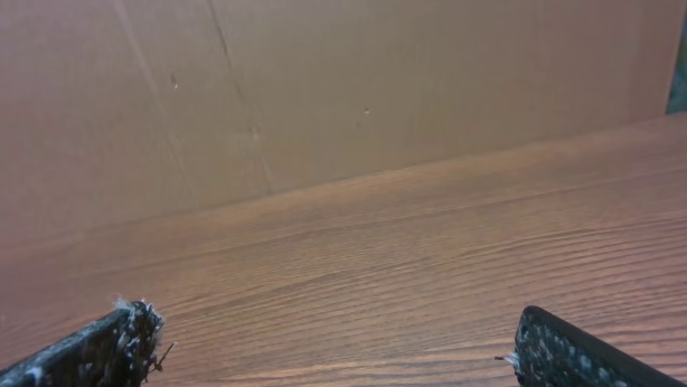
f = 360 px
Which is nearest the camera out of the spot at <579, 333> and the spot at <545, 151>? the spot at <579, 333>
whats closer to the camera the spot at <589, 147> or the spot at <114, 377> the spot at <114, 377>
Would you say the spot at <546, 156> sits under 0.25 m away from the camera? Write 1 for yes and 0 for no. 0
